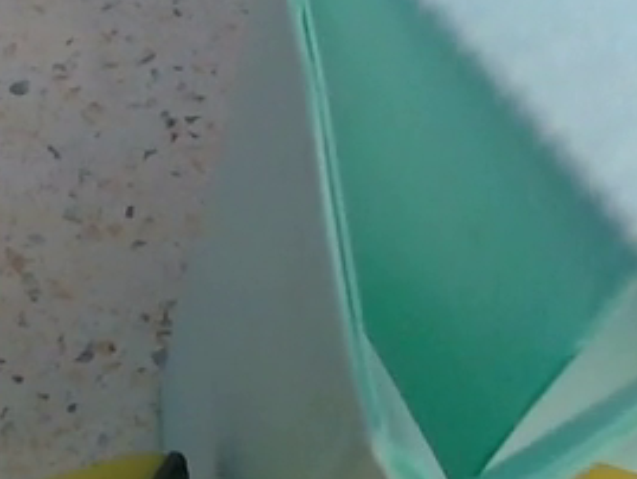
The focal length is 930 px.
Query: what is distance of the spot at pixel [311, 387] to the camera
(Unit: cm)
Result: 6.9 centimetres
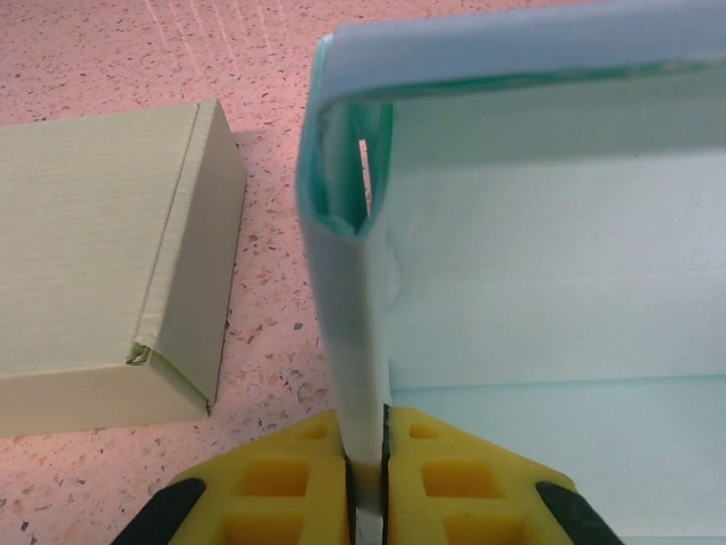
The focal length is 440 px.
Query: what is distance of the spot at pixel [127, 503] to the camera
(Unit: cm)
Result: 12.1 centimetres
